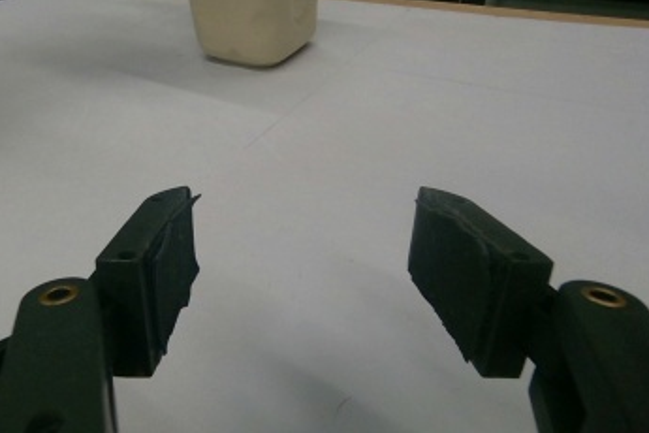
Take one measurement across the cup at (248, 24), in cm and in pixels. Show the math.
Real size ≈ 9.3 cm
Endpoints: (194, 24), (315, 24)
Apparent size = 315 - 194 = 121 px
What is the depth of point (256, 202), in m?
0.197
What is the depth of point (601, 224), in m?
0.170
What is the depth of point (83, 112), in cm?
28.1
